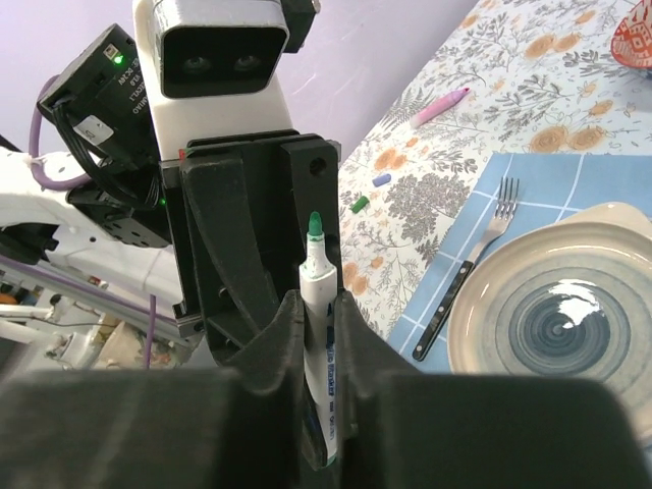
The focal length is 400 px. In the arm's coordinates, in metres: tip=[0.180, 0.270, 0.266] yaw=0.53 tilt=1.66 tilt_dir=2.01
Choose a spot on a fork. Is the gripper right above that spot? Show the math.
Fork: at (447, 304)
Going straight down, the gripper lands at: (577, 464)
Error right in the image ≈ -0.054 m
Error up in the image ≈ 0.166 m
Image right, in the arm's axes = (cos(yaw), sin(yaw)) = (cos(0.53), sin(0.53)) = (0.863, 0.506)
Image up, in the arm's axes = (-sin(yaw), cos(yaw)) = (-0.506, 0.863)
Move = error right * image right + error up * image up = -0.054 * (0.863, 0.506) + 0.166 * (-0.506, 0.863) = (-0.131, 0.116) m
Target = tip + move = (0.180, 0.270) + (-0.131, 0.116) = (0.049, 0.386) m
Length of the move = sqrt((-0.131)^2 + 0.116^2) = 0.175 m
Lined up (within 0.02 m)? 0.175 >= 0.02, so no
